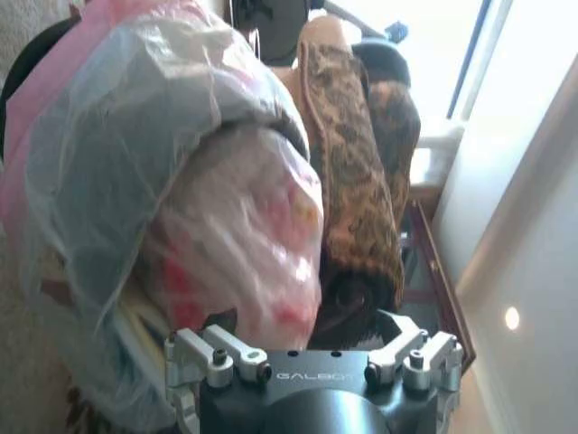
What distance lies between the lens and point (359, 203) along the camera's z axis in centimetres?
55.1

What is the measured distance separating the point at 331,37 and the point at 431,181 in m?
2.897

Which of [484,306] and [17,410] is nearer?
[17,410]

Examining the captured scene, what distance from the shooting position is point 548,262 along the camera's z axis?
2.159 m

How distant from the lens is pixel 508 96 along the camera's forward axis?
241.6cm

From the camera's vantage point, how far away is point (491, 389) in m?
2.671

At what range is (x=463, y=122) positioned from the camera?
3.167 meters

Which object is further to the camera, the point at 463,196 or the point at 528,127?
the point at 463,196

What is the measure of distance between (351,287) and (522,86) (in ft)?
8.277

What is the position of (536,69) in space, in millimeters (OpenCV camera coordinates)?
(1785, -828, 2119)

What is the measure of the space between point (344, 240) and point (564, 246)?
239.3 cm

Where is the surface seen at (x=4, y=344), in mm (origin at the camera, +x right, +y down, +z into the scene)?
(-426, 137, 435)

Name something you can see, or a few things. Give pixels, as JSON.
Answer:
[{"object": "pale liner bag", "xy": [108, 163]}]

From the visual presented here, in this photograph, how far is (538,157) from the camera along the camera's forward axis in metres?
2.188

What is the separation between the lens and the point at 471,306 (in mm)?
3022

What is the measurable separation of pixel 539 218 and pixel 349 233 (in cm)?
251.1

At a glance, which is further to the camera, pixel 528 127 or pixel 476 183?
pixel 476 183

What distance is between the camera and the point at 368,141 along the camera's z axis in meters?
0.676
